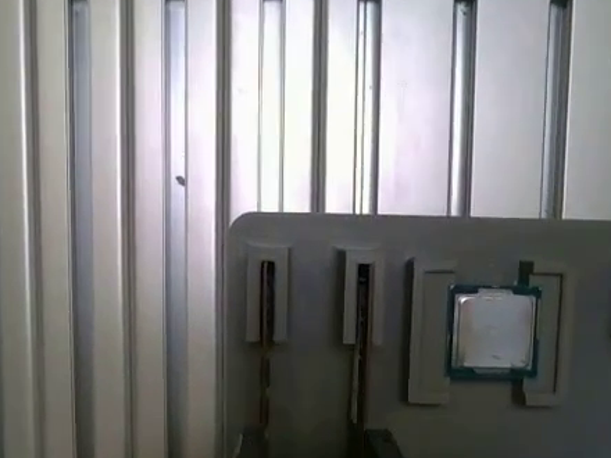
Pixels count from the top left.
Input: What width must the gripper clear to close on the square silver processor chip at [495, 318]? (Unit: cm)
Output: 3
Input: What's the range from the camera to the square silver processor chip at [495, 318]? (Unit: cm)
Output: 21
